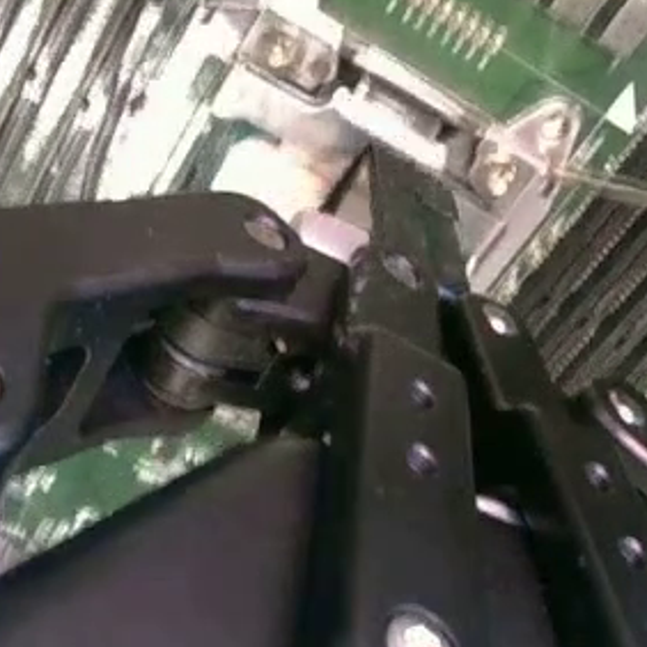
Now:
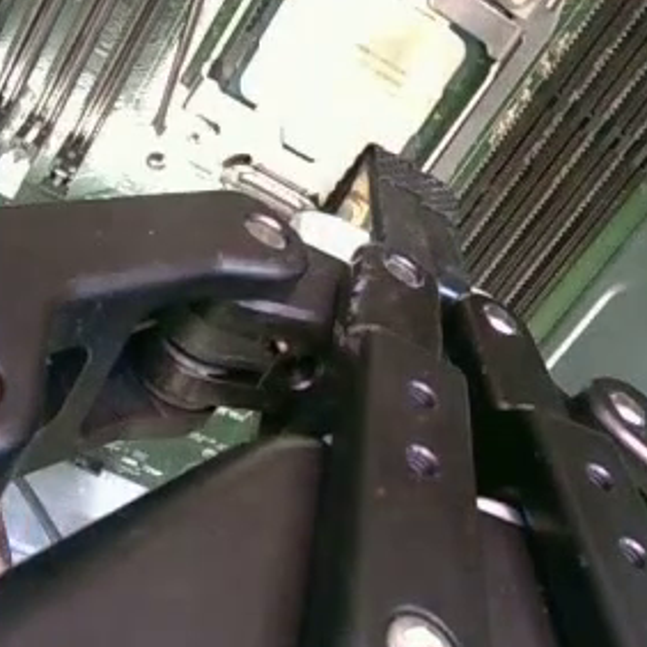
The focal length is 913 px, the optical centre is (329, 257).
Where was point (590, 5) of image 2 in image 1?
[592, 186]
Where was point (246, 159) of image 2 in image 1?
hidden
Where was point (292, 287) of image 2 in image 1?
on the gripper
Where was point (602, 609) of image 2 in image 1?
on the gripper
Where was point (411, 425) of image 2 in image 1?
on the gripper
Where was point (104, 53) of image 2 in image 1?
out of view
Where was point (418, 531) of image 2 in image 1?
on the gripper
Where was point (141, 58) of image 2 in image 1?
hidden
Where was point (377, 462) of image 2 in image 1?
on the gripper
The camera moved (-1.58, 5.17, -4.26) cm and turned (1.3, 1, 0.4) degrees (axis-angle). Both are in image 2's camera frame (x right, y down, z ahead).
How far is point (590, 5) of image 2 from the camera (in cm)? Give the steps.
Same point in image 1: (592, 186)
Lens distortion: small
With the camera's turn undone = (592, 186) rotated by (-1.3, -1, -0.4) degrees = (574, 205)
Shift in y = 205 - 5 = 200 px
Pixels from centre = 205 - 257 = -52 px
Depth = (focal length * move down - pixels from centre * move ahead) / shift = (913 * 5.17 - (-52) * (-4.26)) / 200 = (4720.21 - 221.52) / 200 = 4498.69 / 200 = 22.5 cm
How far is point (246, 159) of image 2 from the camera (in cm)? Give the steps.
Same point in image 1: hidden, so can't triangulate
Depth ~ 23.0 cm
